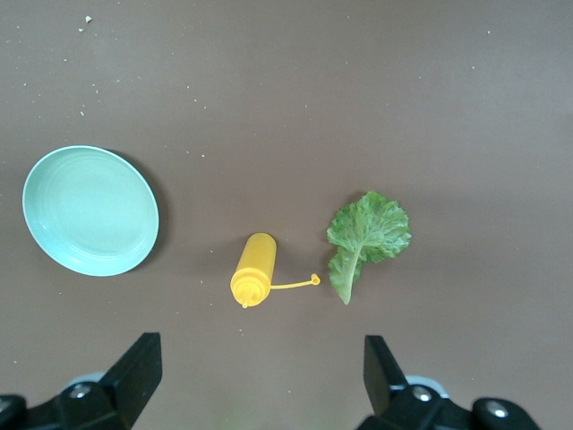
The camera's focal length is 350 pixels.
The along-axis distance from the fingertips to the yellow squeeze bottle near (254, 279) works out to 9.1 in.
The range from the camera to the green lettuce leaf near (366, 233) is 20.3 in.
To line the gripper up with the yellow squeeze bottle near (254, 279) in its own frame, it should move 1.0 in left and 1.6 in down.
